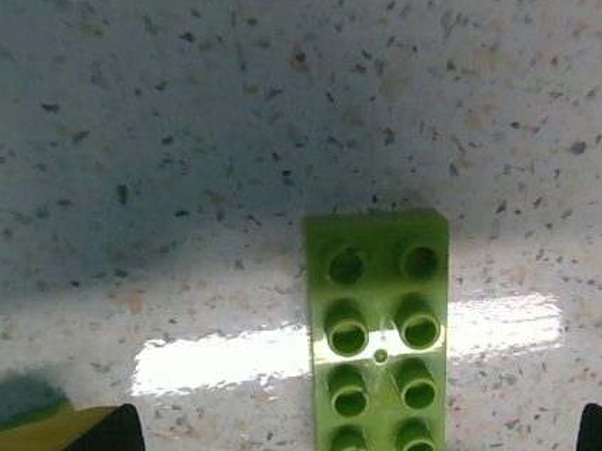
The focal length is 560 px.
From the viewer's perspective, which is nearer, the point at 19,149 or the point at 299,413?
the point at 19,149

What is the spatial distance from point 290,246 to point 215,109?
1.35 inches

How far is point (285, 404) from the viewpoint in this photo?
139mm

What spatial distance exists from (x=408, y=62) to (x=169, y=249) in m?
0.067

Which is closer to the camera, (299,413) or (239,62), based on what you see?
(239,62)

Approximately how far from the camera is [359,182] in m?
0.125

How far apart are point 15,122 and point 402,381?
3.89 inches

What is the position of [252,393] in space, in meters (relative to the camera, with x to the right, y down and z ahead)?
(-0.012, 0.041, 0.137)

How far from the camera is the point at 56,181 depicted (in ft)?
0.399

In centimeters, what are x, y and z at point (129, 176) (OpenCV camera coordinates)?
(-3.6, -1.0, 12.2)

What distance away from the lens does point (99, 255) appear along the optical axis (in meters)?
0.126

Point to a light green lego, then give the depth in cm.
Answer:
[378,341], 12.5 cm

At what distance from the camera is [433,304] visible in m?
0.123

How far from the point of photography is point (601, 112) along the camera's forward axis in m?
0.124

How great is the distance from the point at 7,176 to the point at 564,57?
0.123 meters

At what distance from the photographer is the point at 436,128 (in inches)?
4.85

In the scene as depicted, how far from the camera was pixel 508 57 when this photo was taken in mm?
120
